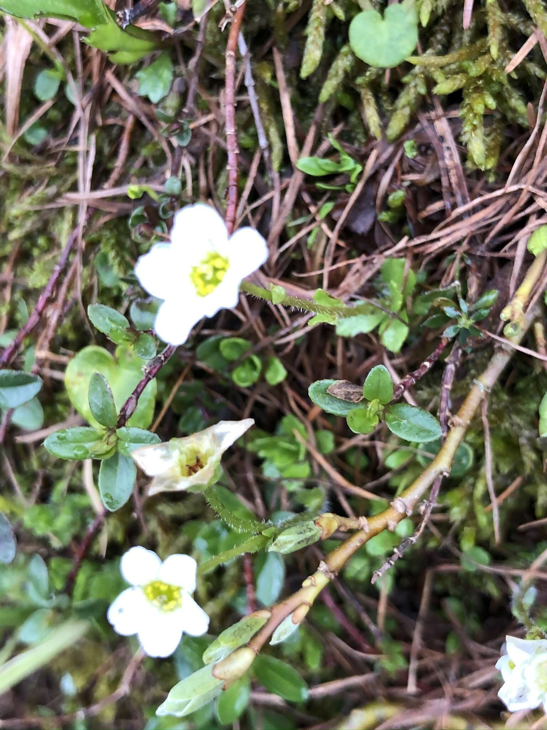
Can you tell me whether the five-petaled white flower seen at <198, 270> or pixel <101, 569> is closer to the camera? The five-petaled white flower seen at <198, 270>
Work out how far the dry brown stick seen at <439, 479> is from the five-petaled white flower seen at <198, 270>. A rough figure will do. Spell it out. Five centimetres
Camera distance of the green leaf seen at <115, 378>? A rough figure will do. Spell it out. Fifteen centimetres
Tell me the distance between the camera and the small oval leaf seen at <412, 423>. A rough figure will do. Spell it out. Twelve centimetres
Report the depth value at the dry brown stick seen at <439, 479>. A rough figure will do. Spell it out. Thirteen centimetres
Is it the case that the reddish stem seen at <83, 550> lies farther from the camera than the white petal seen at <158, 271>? Yes
